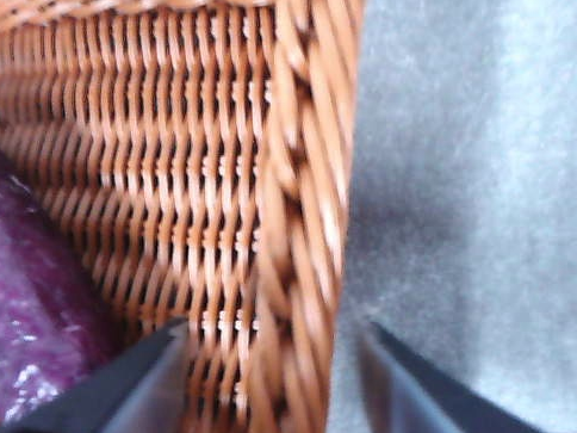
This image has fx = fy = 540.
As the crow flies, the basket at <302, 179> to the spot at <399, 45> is 8 centimetres.
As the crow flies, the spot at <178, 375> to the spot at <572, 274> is 10 centimetres.
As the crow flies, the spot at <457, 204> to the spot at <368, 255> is 3 centimetres.
